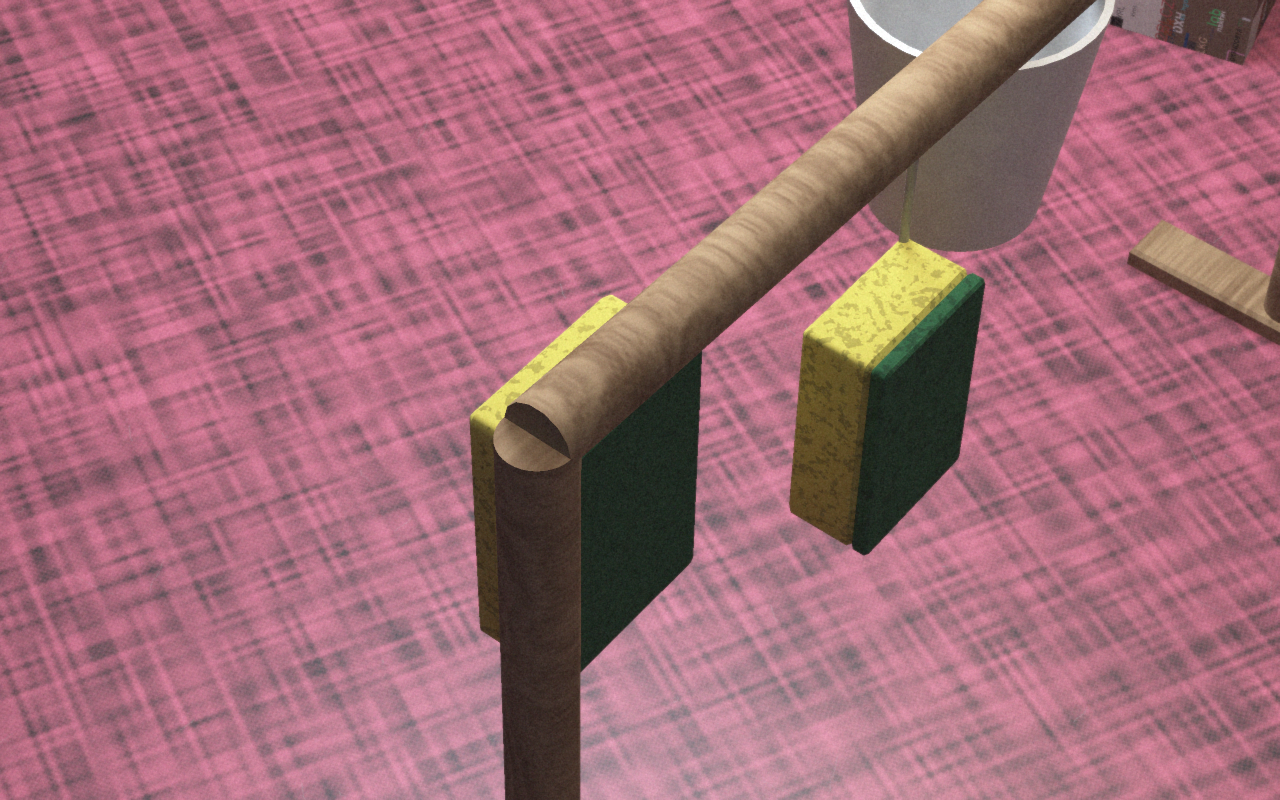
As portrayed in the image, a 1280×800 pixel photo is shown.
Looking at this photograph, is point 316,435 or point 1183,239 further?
point 1183,239

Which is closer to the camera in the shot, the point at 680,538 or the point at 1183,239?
the point at 680,538

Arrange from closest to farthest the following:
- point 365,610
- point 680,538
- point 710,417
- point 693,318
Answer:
point 693,318 → point 680,538 → point 365,610 → point 710,417

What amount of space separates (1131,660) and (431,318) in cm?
37.0

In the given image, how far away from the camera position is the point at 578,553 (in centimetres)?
77.5

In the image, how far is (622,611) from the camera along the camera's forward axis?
845 millimetres

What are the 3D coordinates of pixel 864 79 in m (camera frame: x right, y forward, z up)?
(0.075, 0.911, 0.107)

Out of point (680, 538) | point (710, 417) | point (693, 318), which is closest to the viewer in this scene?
point (693, 318)

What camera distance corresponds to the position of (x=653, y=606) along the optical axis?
1192 mm

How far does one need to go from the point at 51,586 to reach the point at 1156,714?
479 mm

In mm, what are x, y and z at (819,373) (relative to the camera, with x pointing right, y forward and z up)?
(56, 861, 8)

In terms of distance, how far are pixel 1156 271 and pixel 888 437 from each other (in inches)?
19.56

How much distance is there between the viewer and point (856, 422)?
0.864 metres

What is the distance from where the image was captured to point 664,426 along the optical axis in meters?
0.804

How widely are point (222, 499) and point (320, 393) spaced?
3.00 inches

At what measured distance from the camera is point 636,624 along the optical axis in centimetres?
118.5

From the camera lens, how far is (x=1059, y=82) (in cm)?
88.7

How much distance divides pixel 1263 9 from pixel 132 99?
594mm

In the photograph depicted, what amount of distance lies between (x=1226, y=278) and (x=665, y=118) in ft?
0.974

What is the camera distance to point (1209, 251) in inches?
52.42

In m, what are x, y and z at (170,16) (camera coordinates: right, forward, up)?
(-0.250, 1.457, 0.204)

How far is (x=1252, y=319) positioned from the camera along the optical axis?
4.281 ft
